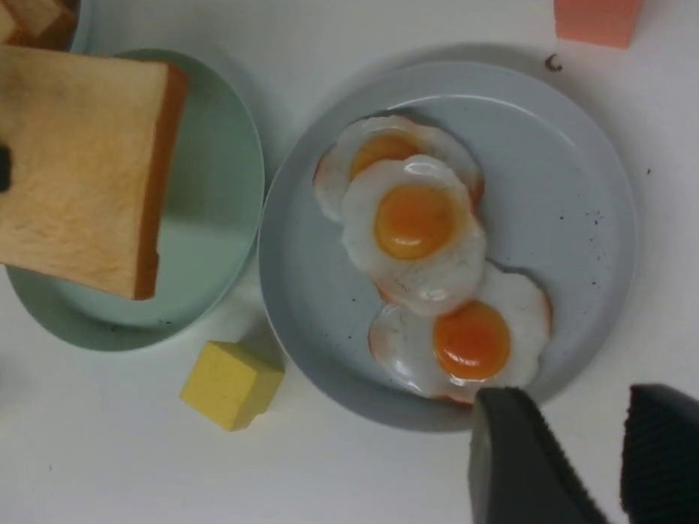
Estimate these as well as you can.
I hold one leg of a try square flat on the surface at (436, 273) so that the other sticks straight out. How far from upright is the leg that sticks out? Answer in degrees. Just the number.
1
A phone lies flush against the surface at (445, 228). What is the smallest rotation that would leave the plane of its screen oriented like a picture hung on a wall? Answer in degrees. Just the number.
66
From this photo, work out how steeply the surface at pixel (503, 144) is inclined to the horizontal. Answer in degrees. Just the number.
2
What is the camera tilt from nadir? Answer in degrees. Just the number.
20
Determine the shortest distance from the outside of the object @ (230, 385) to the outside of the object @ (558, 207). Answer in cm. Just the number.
1.0
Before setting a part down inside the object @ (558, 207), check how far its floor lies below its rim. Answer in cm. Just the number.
1.5
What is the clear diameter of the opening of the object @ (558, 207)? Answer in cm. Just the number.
17.6
